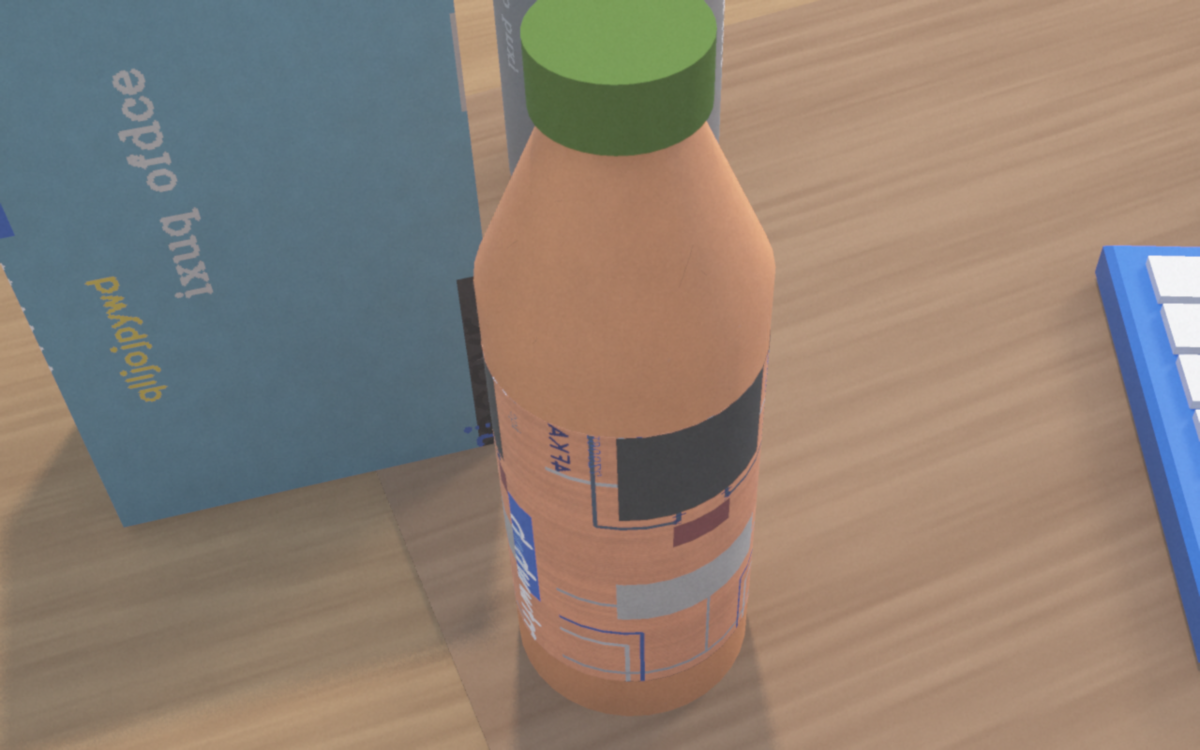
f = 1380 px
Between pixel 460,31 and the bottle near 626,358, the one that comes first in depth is the bottle near 626,358.
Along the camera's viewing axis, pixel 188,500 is 35 centimeters out.
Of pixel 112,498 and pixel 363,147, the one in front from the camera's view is pixel 363,147.
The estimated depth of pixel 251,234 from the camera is 30 centimeters.
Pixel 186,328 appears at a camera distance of 31 centimeters.
